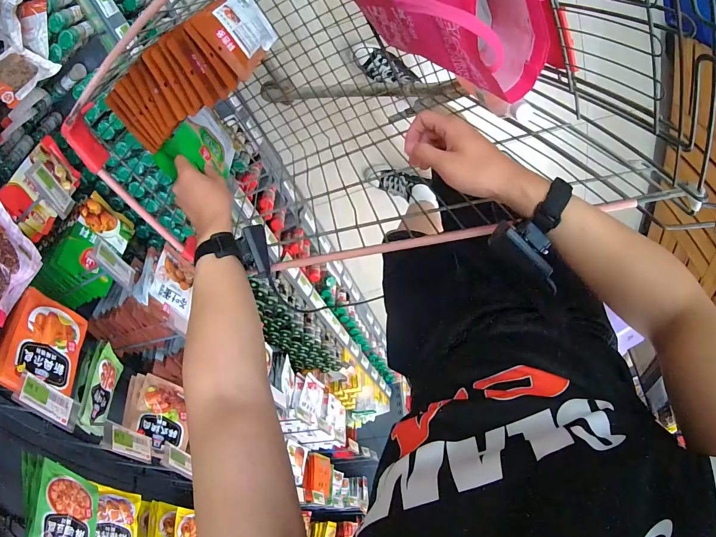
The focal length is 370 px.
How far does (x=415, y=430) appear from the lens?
331 millimetres

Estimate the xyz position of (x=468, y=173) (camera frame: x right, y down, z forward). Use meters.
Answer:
(0.110, -0.093, 0.344)

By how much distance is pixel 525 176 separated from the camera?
12.81 inches

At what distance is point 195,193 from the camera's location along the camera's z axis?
0.465m

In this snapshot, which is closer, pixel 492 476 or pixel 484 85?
pixel 492 476

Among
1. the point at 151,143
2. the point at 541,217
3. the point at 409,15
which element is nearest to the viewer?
the point at 541,217

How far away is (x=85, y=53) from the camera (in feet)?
1.613

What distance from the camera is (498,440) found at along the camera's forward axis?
0.268 metres

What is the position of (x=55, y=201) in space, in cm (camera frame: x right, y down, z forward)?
(-44.2, -9.6, 39.5)

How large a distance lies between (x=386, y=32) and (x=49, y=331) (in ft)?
2.210

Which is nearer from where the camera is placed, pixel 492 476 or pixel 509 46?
pixel 492 476

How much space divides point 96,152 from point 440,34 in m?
0.474

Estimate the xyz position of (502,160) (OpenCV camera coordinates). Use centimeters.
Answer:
(14.4, -10.5, 33.1)

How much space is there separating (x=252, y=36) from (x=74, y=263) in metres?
0.518

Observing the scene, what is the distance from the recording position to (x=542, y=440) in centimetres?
21.3

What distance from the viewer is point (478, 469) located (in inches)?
8.78

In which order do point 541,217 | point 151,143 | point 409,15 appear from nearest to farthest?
point 541,217
point 409,15
point 151,143

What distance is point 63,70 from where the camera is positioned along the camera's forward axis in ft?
1.628

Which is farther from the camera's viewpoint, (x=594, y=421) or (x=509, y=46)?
(x=509, y=46)

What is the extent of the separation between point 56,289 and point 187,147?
0.444 m

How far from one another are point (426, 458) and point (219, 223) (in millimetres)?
376

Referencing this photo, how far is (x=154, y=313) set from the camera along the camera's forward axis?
653 millimetres

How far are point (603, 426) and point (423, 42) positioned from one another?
1.582ft
